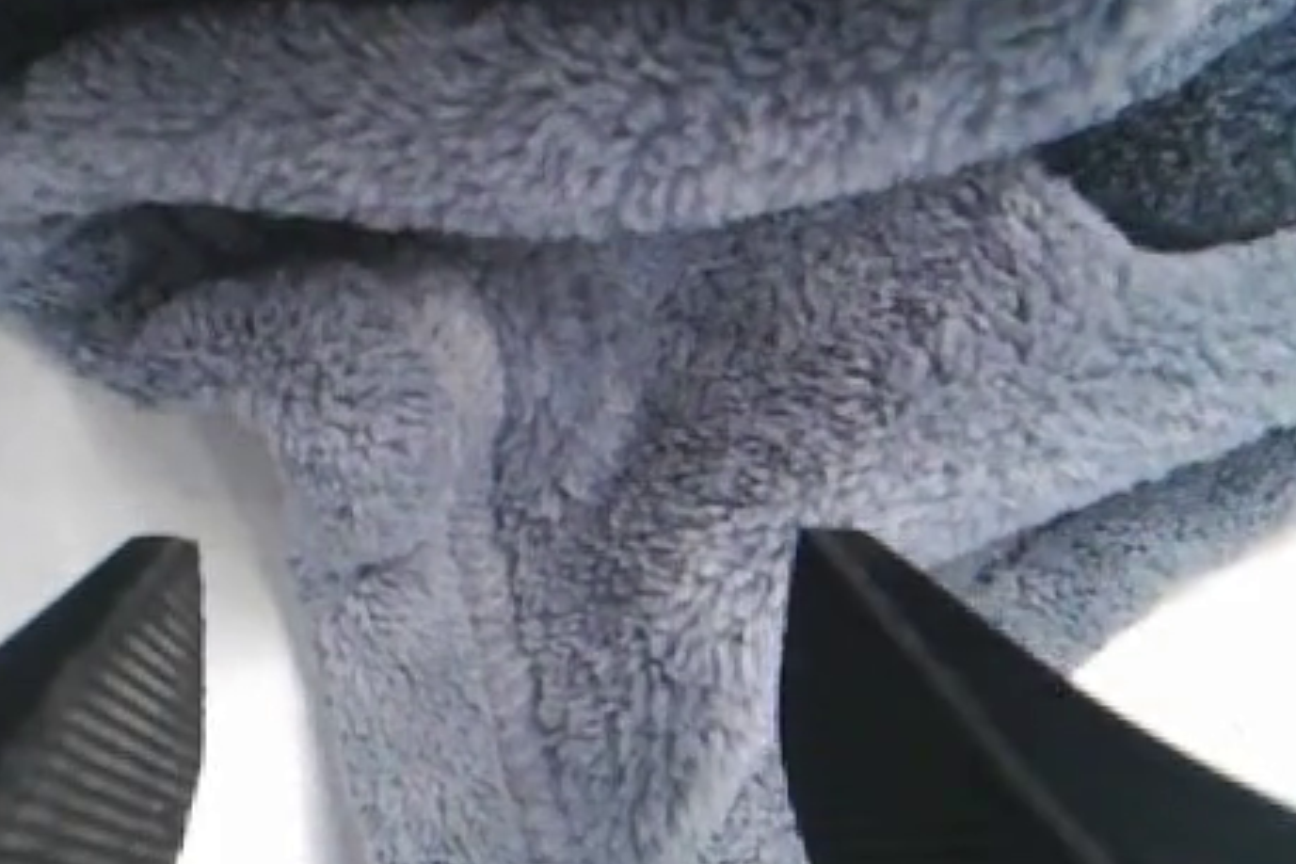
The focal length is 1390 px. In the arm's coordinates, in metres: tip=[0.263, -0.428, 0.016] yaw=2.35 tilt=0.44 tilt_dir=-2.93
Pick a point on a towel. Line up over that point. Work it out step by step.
Towel: at (549, 549)
Where the gripper would land: (432, 616)
Offset right in the picture ≈ 0.013 m
Offset up in the picture ≈ 0.007 m
Picture right, in the arm's axes = (cos(yaw), sin(yaw)) = (cos(2.35), sin(2.35)) = (-0.703, 0.711)
Picture up, in the arm's axes = (-sin(yaw), cos(yaw)) = (-0.711, -0.703)
Move = offset right * picture right + offset up * picture up = 0.013 * (-0.703, 0.711) + 0.007 * (-0.711, -0.703) = (-0.014, 0.004) m
New position = tip + move = (0.263, -0.428) + (-0.014, 0.004) = (0.249, -0.424) m
Distance to move = sqrt((-0.014)^2 + 0.004^2) = 0.015 m
Already lined up (within 0.02 m)? 0.015 < 0.02, so yes
